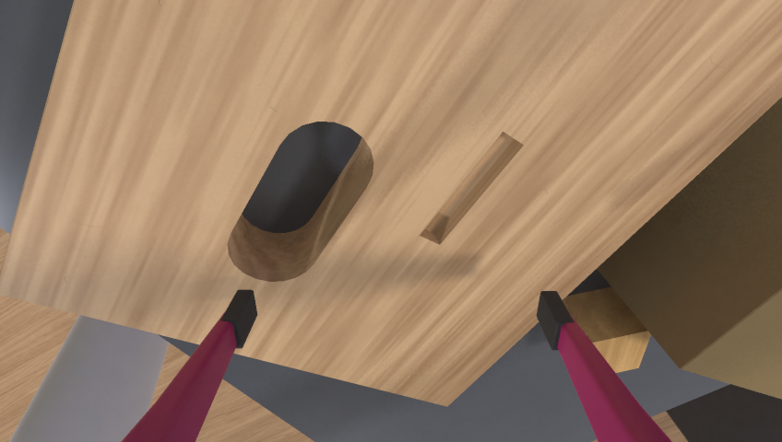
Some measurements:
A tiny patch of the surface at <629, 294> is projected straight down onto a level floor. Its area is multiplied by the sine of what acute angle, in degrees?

0

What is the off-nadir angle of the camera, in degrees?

36

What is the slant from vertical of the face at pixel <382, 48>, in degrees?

90

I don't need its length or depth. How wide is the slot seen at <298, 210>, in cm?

3.2

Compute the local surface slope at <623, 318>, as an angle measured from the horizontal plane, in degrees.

90

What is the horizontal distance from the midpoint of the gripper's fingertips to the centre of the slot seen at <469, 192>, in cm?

4.3

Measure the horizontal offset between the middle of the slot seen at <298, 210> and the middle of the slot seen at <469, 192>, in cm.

6.1

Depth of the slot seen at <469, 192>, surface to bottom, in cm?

0.7

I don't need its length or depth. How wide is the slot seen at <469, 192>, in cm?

1.0

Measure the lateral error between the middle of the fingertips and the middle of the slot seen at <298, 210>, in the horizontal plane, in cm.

4.3

